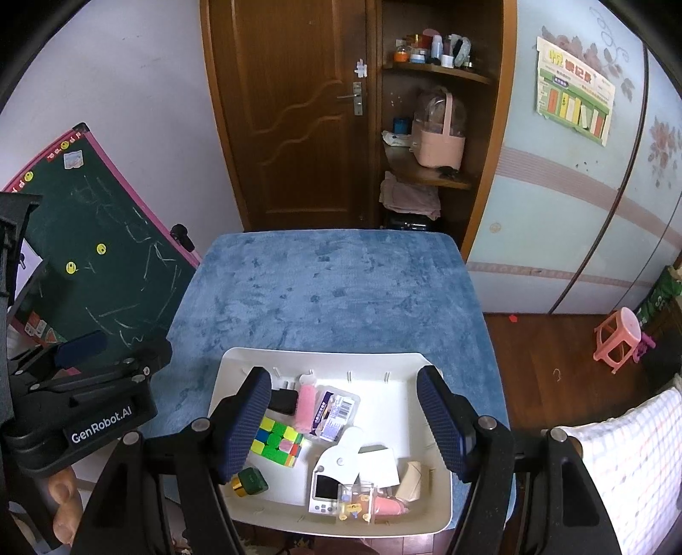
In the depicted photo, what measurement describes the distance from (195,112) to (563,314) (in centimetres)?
233.5

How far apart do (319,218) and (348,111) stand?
0.694 meters

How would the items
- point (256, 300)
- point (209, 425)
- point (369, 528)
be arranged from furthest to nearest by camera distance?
point (256, 300)
point (369, 528)
point (209, 425)

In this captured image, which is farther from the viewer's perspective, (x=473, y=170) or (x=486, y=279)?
(x=486, y=279)

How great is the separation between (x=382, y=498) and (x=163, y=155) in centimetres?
125.5

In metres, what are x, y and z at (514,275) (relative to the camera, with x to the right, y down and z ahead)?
(0.783, -0.125, 1.031)

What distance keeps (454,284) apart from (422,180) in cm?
47.2

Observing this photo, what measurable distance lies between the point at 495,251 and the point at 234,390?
1.038 metres

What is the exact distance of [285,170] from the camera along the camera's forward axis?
52.84 inches

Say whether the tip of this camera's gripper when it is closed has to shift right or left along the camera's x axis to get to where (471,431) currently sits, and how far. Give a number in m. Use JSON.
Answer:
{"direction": "right", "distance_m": 0.043}

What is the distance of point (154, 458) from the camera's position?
0.061 m

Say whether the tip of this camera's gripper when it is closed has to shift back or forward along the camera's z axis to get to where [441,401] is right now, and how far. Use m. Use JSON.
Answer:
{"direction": "back", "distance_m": 0.035}

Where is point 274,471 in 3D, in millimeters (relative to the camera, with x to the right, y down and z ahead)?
(-100, 241, 310)

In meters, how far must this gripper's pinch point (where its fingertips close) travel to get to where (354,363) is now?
0.235

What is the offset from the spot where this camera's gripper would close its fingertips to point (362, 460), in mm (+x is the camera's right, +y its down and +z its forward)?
(22, 168, 169)

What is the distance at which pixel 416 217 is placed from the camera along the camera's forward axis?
1121mm

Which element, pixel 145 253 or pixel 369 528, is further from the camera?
pixel 145 253

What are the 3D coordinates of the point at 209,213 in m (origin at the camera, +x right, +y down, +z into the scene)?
(-0.713, -0.467, 1.197)

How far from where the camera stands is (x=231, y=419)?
8.3 cm

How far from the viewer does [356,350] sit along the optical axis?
17.24 inches

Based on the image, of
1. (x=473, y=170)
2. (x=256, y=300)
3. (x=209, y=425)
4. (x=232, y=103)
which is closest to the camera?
(x=209, y=425)

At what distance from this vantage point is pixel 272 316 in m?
0.488

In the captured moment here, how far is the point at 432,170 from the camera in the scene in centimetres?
84.0

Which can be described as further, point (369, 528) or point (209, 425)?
point (369, 528)

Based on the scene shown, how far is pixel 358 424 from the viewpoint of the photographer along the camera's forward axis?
357mm

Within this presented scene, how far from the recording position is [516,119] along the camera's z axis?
0.526 meters

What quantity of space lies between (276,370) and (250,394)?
0.304m
